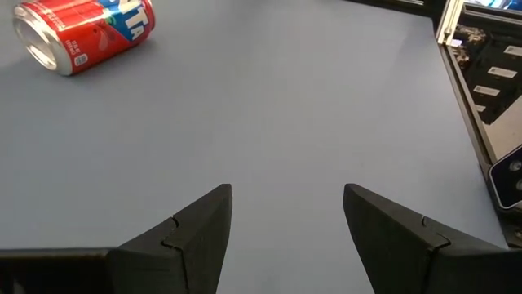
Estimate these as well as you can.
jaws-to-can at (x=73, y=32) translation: Left by 19.5 centimeters, up by 7.7 centimeters, forward by 18.0 centimeters.
